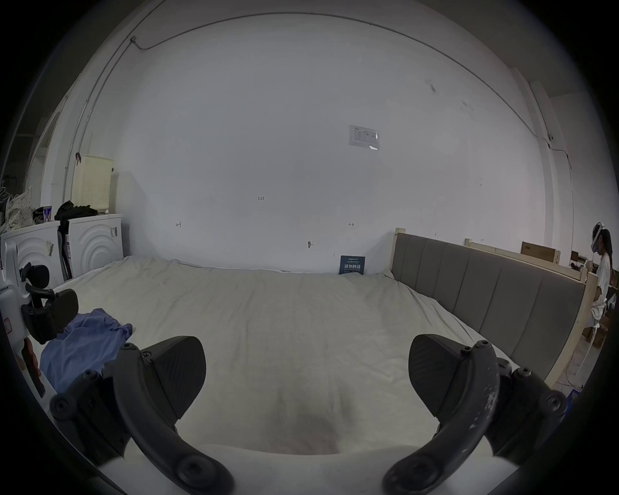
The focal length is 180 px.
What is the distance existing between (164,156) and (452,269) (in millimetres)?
1976

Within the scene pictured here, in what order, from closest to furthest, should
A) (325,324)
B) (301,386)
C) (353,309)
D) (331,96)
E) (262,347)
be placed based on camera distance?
1. (301,386)
2. (262,347)
3. (325,324)
4. (353,309)
5. (331,96)

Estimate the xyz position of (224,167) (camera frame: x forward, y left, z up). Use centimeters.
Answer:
(109.5, 58.9, 55.5)

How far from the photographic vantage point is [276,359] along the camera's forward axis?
40.4 centimetres

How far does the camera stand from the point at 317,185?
1.159 m

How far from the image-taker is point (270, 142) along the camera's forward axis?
1087 mm

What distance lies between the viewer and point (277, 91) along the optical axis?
1.010m

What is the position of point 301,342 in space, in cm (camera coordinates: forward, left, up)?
(48.2, 2.4, -27.2)

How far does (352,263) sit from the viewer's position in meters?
1.259

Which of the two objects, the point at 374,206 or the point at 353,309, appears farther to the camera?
the point at 374,206

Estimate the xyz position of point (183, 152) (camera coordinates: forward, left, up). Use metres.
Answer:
(1.044, 0.951, 0.718)

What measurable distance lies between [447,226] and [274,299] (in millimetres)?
1465

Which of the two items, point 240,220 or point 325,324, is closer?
point 325,324

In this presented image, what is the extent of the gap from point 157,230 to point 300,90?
1.539m

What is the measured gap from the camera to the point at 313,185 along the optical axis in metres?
1.158

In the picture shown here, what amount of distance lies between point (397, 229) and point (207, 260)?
1.363m

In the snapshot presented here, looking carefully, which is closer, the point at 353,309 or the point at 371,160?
the point at 353,309

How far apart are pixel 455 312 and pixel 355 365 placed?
18.99 inches

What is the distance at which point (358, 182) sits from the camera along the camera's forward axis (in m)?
1.170

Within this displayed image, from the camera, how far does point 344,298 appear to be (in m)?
0.799

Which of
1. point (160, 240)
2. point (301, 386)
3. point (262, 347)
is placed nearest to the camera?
point (301, 386)

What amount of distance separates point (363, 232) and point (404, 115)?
3.437 ft

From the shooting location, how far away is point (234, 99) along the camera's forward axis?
99.6 cm
